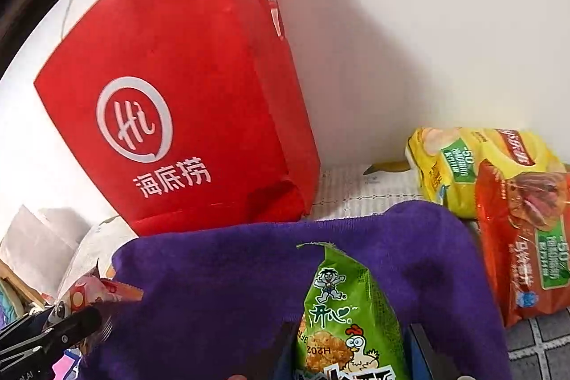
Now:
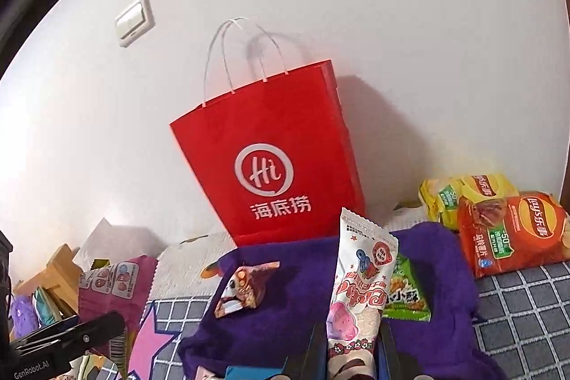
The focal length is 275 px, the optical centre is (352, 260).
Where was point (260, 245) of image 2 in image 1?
[157, 237]
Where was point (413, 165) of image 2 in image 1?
[399, 106]
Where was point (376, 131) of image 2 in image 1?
[338, 48]
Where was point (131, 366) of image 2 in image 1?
out of view
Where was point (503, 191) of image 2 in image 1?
[544, 160]
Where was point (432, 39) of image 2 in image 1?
out of view
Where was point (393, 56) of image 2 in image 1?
out of view
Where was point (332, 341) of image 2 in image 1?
moved
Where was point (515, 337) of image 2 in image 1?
out of view
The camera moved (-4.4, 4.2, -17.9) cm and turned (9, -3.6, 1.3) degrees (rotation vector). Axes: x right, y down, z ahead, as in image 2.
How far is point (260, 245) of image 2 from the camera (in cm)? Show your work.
Match in image 1: (157, 237)
Lens distortion: too large to triangulate
Estimated depth ≈ 42.1 cm
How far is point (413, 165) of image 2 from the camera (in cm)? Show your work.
Match in image 1: (399, 106)
Lens distortion: too large to triangulate
Estimated depth ≈ 46.8 cm
